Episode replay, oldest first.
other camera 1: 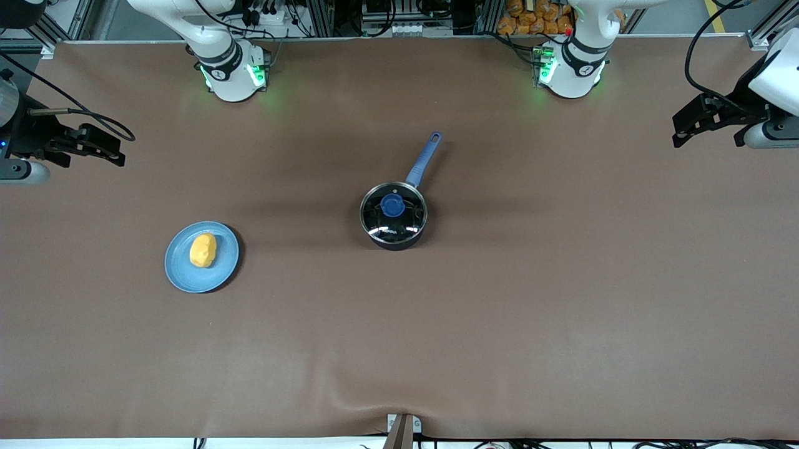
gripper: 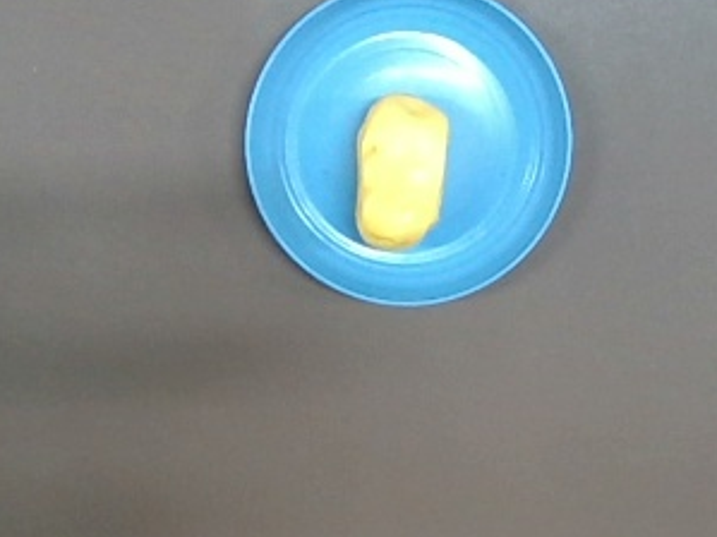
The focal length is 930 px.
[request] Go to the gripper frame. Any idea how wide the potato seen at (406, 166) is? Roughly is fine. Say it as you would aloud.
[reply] Fifty-one millimetres
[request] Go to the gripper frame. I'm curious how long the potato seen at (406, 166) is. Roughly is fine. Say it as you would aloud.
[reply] Ninety-two millimetres
